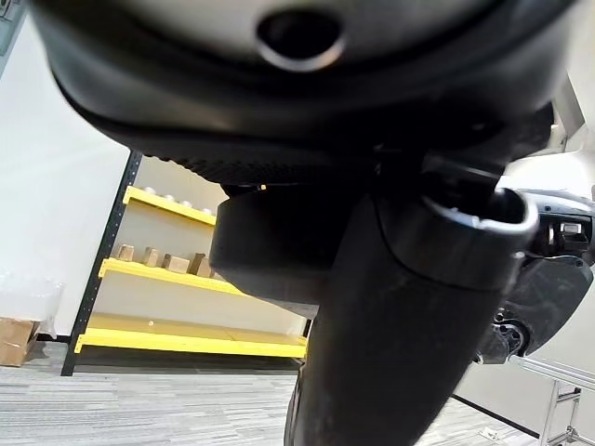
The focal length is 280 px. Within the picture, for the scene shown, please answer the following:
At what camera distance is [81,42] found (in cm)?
4.5

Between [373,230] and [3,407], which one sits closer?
[373,230]

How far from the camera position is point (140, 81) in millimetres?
50

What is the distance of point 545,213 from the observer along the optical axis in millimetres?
197

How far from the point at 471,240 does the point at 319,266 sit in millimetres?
44

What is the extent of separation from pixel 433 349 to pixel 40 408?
1.38 metres

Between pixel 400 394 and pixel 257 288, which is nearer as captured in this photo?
pixel 400 394

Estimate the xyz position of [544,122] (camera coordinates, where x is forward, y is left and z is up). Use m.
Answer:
(0.057, -0.049, 0.025)

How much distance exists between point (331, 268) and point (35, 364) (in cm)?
163.1

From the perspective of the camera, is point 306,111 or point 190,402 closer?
point 306,111

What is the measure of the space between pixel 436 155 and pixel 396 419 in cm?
6.3

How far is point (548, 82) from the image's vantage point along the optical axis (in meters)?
0.05

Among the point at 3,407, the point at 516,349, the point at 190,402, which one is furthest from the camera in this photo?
the point at 190,402

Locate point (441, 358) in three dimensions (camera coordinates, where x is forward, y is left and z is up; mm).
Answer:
(63, -30, -26)

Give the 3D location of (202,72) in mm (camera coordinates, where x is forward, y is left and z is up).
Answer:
(49, 19, 30)

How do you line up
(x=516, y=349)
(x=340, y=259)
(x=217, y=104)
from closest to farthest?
(x=217, y=104)
(x=340, y=259)
(x=516, y=349)

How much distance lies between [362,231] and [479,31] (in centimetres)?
4.3

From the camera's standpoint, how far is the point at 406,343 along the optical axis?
0.06 meters

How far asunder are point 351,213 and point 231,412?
4.774ft

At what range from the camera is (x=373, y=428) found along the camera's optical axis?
71mm

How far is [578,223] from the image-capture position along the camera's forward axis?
204mm

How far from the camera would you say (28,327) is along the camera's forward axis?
121.8cm

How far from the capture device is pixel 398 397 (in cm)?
6.7
